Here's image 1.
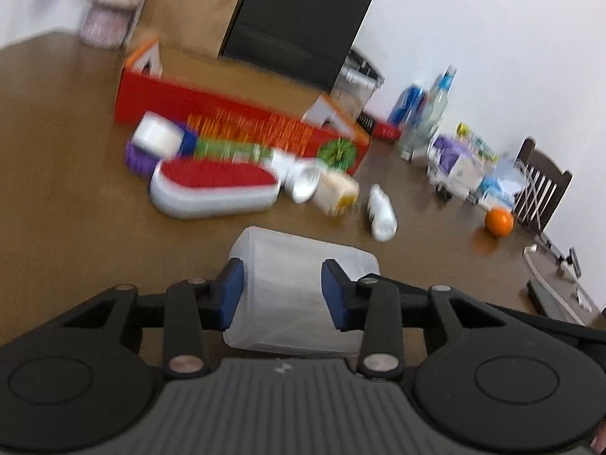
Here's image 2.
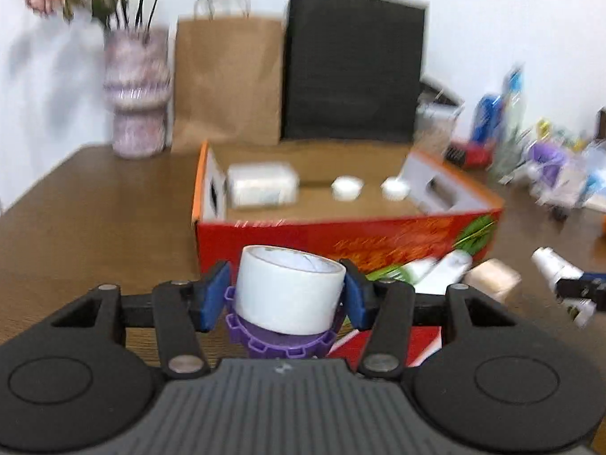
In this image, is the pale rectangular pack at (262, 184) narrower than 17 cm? yes
